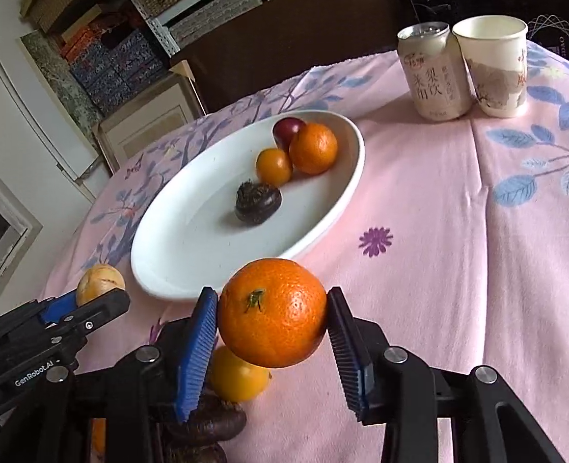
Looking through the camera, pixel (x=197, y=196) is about 37.2 centimetres away.
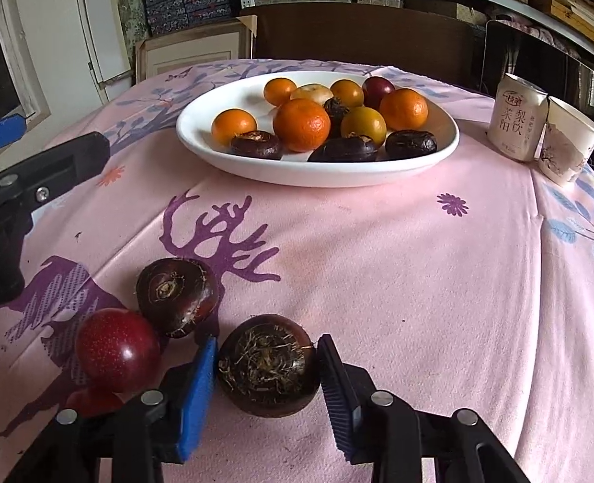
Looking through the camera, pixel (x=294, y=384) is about 9.7 centimetres away.
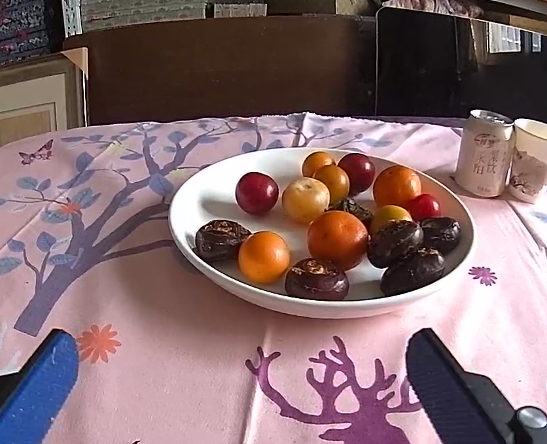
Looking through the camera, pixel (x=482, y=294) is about 28.4 centimetres away.
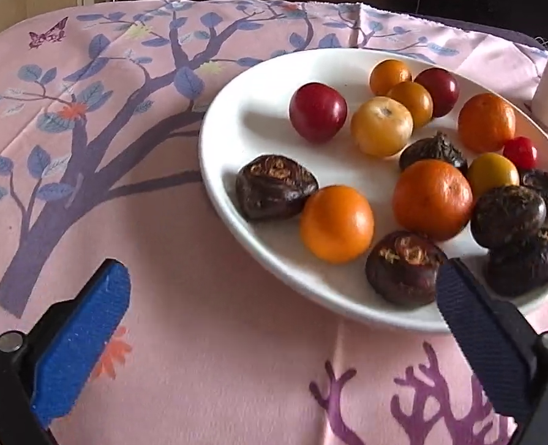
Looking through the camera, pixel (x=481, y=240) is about 17.5 centimetres away.
